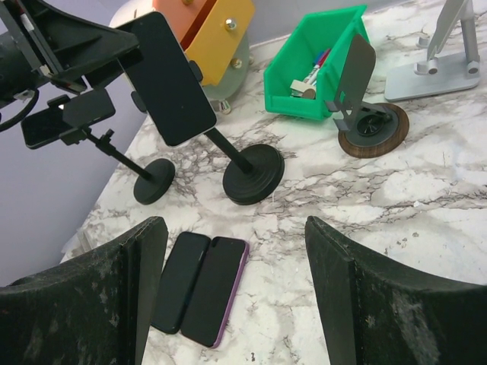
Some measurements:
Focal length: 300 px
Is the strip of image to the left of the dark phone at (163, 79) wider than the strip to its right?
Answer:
no
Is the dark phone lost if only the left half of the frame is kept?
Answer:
no
